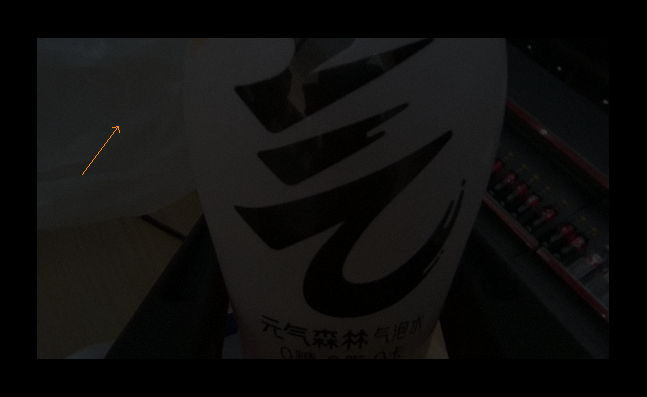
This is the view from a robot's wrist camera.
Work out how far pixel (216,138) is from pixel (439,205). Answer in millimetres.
44 mm
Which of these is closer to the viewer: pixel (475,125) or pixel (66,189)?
pixel (475,125)
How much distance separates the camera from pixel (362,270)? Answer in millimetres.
70 mm
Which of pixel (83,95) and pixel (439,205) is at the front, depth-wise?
pixel (439,205)
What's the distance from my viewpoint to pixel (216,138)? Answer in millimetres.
63 mm
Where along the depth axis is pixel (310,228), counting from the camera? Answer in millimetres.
66 mm
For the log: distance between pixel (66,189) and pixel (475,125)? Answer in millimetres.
167 mm
